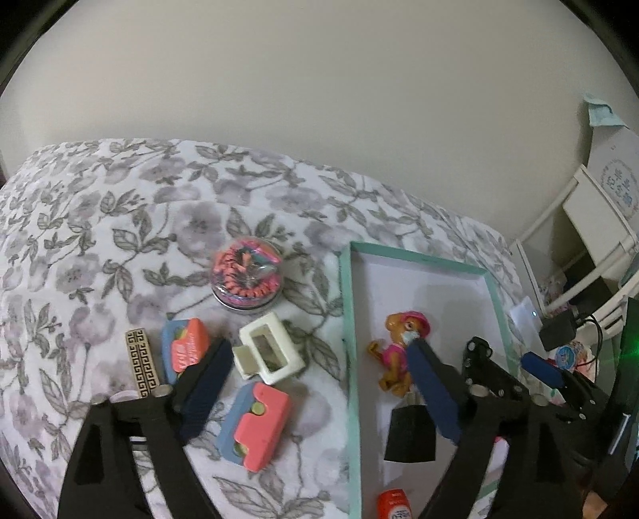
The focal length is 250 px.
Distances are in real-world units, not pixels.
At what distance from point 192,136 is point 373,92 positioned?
0.312 meters

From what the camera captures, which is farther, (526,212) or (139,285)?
(526,212)

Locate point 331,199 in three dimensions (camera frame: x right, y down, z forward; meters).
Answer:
(0.018, -0.106, 0.335)

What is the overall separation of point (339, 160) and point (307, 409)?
365 mm

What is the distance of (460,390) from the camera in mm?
69

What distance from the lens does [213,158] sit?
1.068ft

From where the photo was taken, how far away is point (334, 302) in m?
0.248

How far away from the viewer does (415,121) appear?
31.4cm

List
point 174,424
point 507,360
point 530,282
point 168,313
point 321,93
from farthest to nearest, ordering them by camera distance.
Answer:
point 530,282 > point 321,93 > point 507,360 > point 168,313 > point 174,424

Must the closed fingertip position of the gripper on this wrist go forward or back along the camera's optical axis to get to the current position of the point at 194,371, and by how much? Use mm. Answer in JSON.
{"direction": "back", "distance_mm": 50}

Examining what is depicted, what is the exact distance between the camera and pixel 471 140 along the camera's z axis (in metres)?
0.317

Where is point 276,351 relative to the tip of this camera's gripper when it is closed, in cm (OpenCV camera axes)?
(-3.3, 2.5, 5.4)

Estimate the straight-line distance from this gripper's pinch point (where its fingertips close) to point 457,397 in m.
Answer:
0.080

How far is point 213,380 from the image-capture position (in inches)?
3.37

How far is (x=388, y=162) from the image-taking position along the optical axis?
0.376 m

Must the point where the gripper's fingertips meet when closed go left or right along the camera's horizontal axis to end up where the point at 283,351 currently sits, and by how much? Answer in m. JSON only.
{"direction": "left", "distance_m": 0.026}

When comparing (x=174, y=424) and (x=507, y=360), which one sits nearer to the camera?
(x=174, y=424)

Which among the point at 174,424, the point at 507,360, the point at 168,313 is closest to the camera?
the point at 174,424

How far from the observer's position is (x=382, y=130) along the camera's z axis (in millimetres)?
334

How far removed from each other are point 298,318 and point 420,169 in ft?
1.098

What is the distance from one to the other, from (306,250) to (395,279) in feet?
0.362

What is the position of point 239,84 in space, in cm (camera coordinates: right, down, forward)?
(-12.3, -29.6, 28.4)

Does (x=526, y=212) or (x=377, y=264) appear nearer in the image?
(x=377, y=264)

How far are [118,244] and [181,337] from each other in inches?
6.03

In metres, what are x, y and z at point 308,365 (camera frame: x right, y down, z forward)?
(-0.009, 0.080, 0.209)

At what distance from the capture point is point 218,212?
26.0 cm

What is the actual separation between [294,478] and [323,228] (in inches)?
10.41
